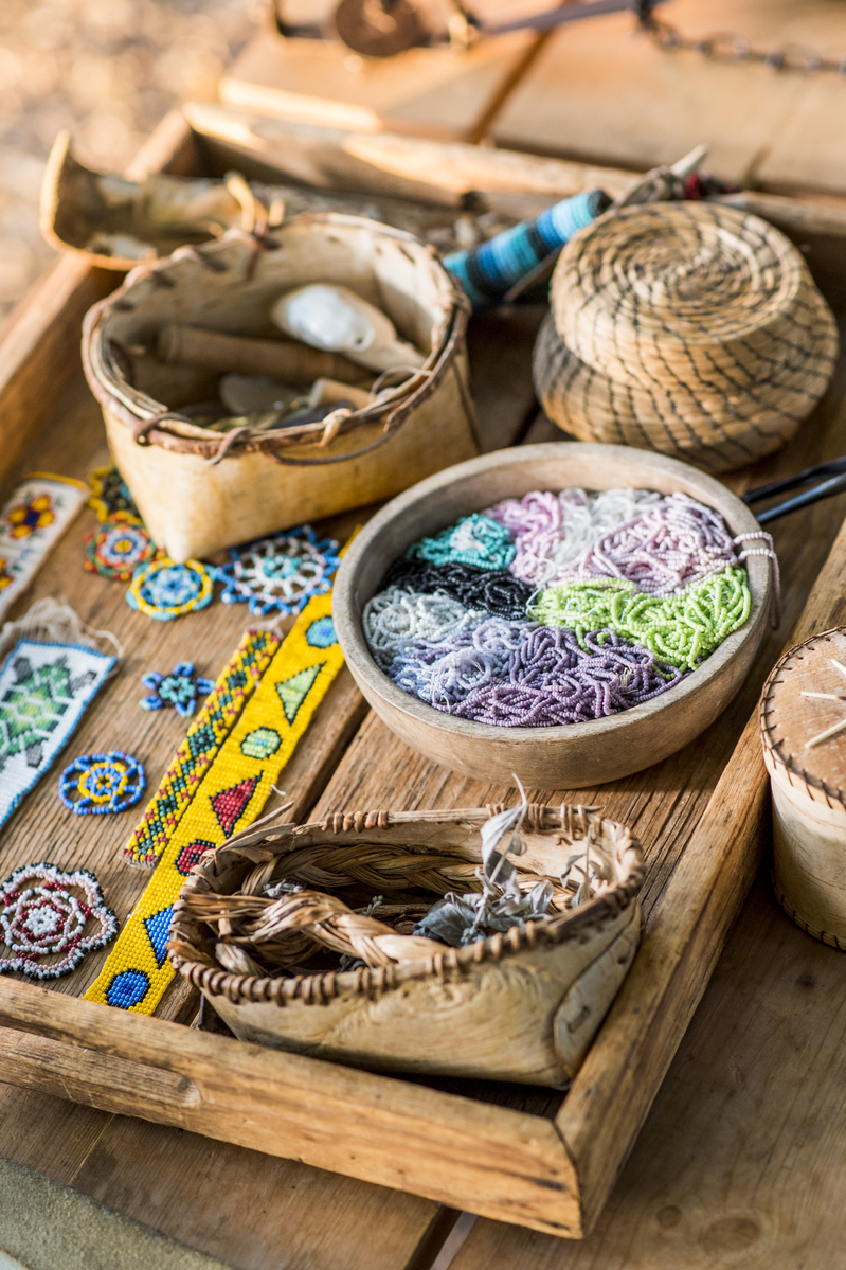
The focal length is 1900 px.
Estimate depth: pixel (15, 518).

The picture puts pixel (15, 518) at a depth of 38.6 inches.

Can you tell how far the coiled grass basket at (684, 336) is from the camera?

Relative to the camera, the coiled grass basket at (684, 336) sits at a depth of 34.6 inches.

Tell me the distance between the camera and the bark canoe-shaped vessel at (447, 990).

The bark canoe-shaped vessel at (447, 990) has a depth from the camera of 27.4 inches.

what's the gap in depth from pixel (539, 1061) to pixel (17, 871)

Along the optical axis, pixel (17, 871) is offset behind pixel (539, 1061) by 5.1 inches.

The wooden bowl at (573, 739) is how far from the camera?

The z-distance from the camera to the wooden bowl at (573, 739) is 30.3 inches.

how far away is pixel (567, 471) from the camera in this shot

The z-distance from the camera to pixel (567, 471) is 35.0 inches.

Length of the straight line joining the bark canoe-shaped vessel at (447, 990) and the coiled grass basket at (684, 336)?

The distance separating the bark canoe-shaped vessel at (447, 990) and the coiled grass basket at (684, 336) is roughly 13.5 inches.

